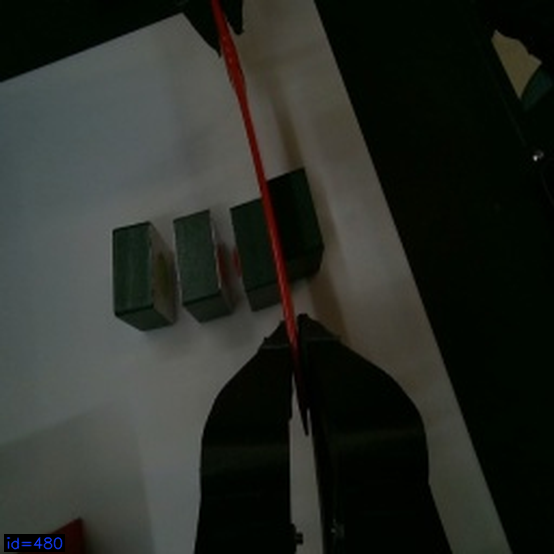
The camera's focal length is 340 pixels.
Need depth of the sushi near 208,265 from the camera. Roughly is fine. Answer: About 0.16 m.
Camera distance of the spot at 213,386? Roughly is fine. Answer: About 0.18 m.
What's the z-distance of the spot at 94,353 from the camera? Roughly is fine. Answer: About 0.19 m.
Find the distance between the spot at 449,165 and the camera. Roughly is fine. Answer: About 0.21 m.
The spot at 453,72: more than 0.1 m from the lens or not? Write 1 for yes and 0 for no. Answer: 1
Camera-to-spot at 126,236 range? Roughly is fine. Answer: About 0.17 m.
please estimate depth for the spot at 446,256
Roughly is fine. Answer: About 0.19 m.
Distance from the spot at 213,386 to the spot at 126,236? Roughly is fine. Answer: About 0.07 m.
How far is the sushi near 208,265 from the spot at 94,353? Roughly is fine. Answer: About 0.09 m.
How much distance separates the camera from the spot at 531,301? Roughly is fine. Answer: About 0.19 m.
